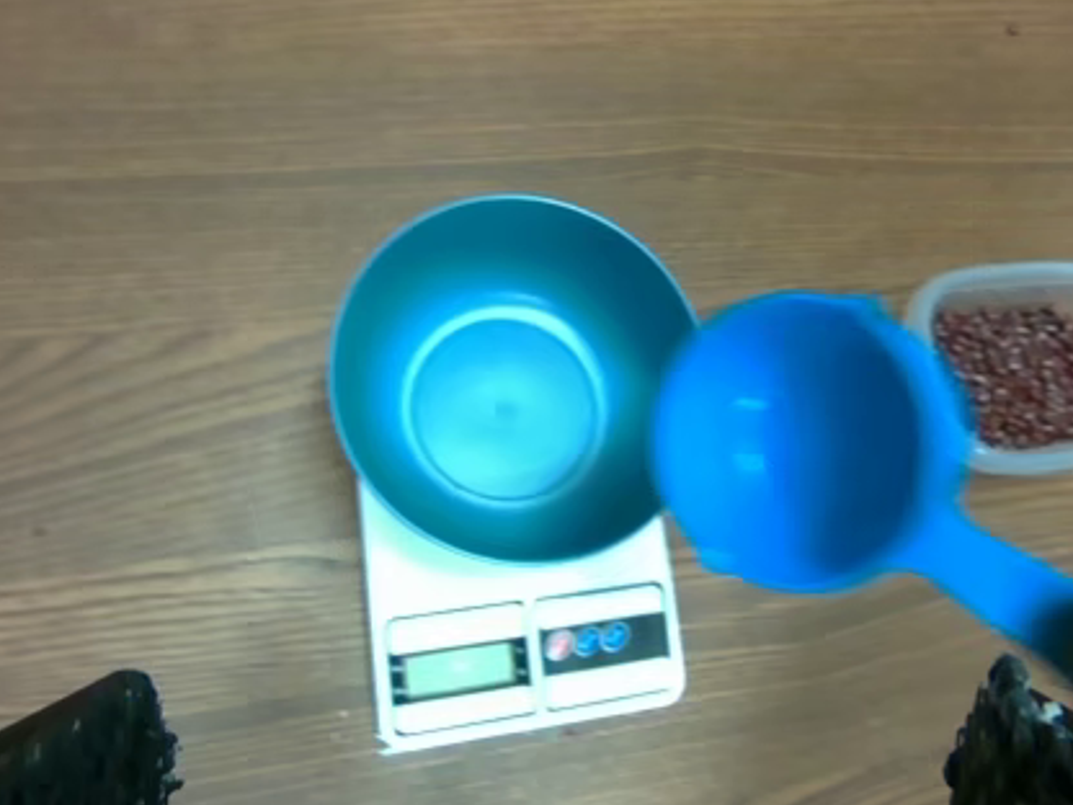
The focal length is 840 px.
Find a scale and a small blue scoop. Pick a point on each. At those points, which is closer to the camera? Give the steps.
Scale: at (517, 646), depth ~ 41.3 cm
Small blue scoop: at (811, 424), depth ~ 25.2 cm
Comparison: 25.2 < 41.3
Closer: small blue scoop
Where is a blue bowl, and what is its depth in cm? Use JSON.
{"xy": [517, 321], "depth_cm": 43.3}
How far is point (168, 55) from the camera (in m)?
0.471
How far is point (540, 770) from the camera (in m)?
0.419
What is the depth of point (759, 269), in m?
0.525
